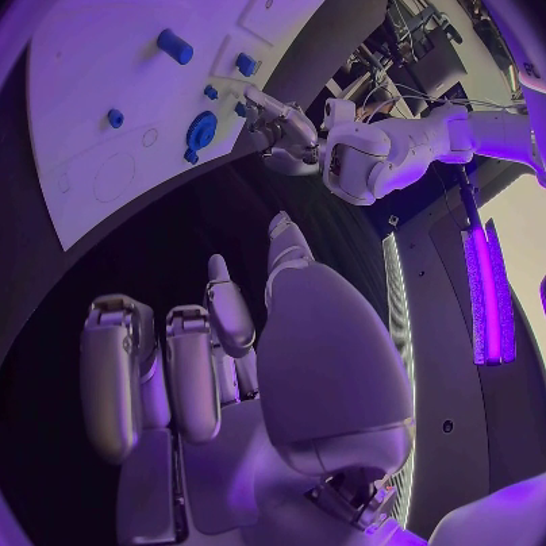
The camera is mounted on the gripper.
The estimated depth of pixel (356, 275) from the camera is 136.8 centimeters.
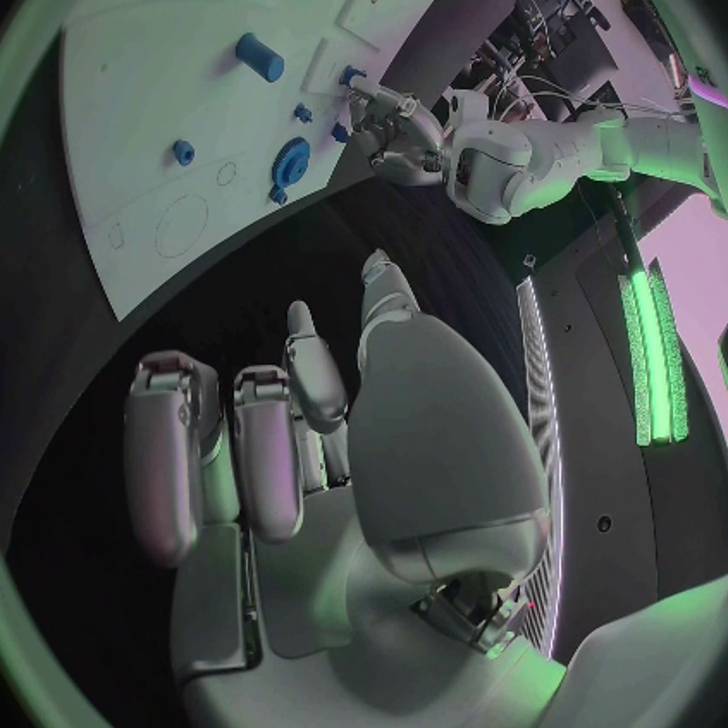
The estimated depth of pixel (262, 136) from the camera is 18.2 centimeters.
